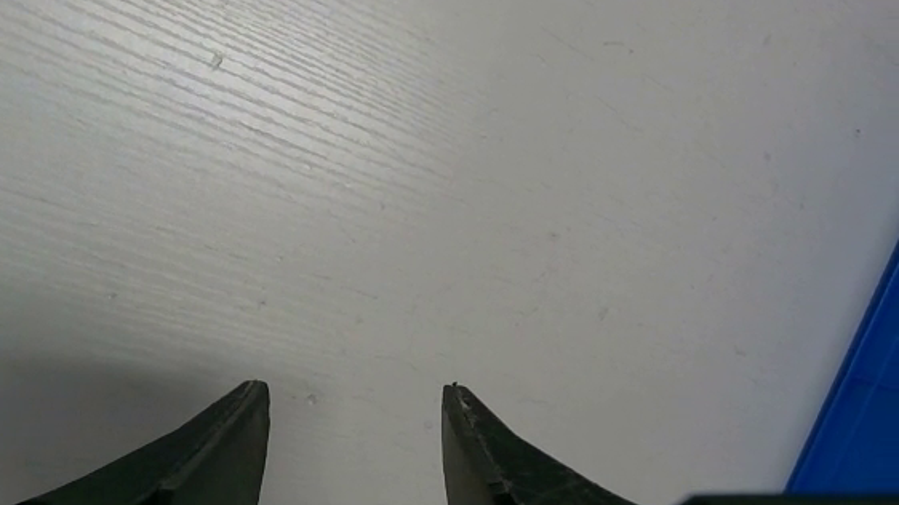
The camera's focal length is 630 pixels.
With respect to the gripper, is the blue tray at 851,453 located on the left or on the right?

Right.

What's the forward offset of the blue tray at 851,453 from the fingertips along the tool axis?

9.4 cm.

